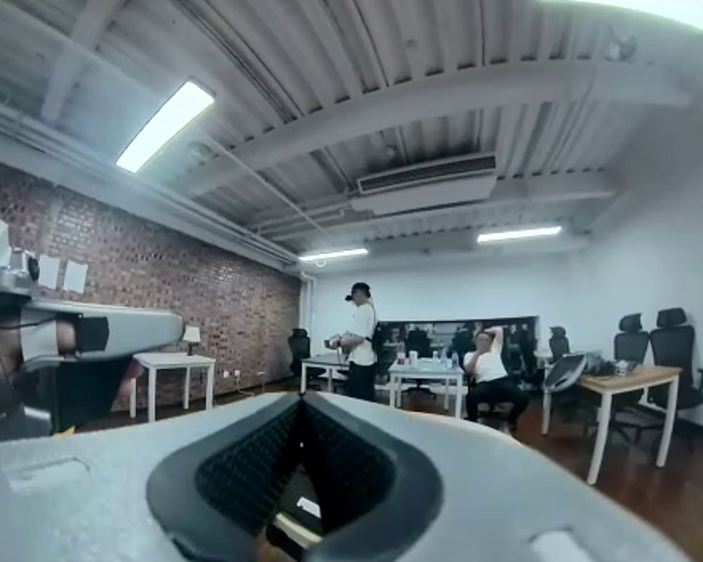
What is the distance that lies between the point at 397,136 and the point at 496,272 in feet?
11.050

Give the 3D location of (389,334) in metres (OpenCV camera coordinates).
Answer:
(0.772, 1.080, 4.895)

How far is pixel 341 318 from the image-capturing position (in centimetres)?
519.1

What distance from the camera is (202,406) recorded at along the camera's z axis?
8.327 feet

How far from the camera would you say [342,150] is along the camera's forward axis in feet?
7.648

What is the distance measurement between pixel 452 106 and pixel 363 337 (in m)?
1.979

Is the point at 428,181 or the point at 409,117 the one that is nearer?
the point at 409,117

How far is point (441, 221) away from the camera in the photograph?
4155 millimetres

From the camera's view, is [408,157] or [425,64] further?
[408,157]

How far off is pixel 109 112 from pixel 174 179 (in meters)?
1.230

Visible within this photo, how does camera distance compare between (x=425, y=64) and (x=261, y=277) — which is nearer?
(x=425, y=64)

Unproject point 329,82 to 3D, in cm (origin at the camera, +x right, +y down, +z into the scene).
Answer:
(-10.5, -152.6, 152.3)

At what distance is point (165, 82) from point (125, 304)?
223.8 cm

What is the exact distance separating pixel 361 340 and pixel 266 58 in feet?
7.927

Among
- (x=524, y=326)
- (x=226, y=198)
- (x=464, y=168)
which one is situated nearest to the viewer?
(x=464, y=168)

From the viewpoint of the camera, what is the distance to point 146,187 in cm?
181.7

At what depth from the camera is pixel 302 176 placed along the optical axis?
2721mm

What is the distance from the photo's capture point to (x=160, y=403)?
216.2 cm

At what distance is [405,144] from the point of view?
7.469 ft

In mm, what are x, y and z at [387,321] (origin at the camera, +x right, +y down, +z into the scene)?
(735, 823, 4913)

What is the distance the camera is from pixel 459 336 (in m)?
4.443

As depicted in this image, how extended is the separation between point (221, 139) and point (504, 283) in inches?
194.45

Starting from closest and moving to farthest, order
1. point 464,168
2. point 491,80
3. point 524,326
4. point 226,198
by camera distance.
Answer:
point 491,80
point 464,168
point 226,198
point 524,326
